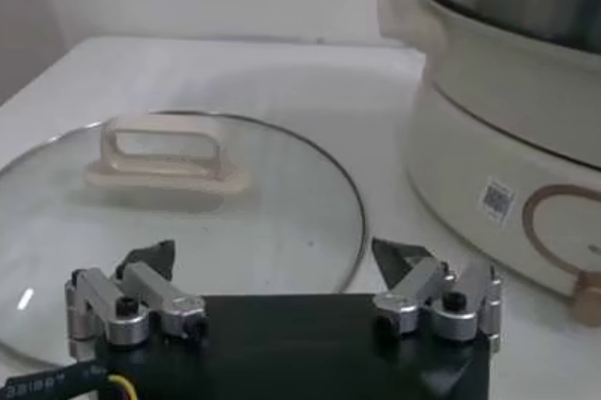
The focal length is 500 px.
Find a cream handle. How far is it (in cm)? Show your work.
Pixel: (157, 125)
Edge pixels: (161, 175), (164, 115)
Span in the image = √((164 − 161)² + (175 − 115)²) = 60 px
Actual span ≈ 4.3 cm
Depth = focal length × actual span ÷ span in the image = 500 × 4.3 ÷ 60 = 35.8 cm
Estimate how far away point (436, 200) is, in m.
0.34
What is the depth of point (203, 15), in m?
0.69
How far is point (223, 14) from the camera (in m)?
0.69
